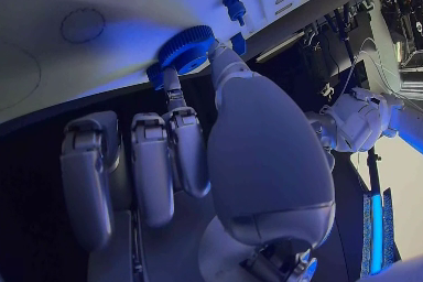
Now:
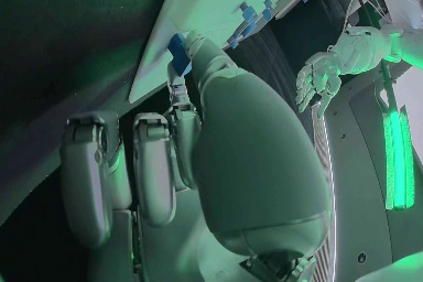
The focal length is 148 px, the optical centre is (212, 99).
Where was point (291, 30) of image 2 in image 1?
[269, 78]
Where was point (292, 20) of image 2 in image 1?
[272, 68]
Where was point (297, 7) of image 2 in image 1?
[279, 57]
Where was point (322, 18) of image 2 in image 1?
[302, 73]
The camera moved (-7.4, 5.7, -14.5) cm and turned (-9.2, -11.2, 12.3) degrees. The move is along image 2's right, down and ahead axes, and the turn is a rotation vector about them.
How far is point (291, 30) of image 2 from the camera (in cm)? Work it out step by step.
In image 1: (269, 78)
Lens distortion: too large to triangulate
Estimated depth ~ 230.3 cm
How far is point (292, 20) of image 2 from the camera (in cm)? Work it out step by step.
In image 1: (272, 68)
Lens distortion: too large to triangulate
Estimated depth ~ 224.4 cm
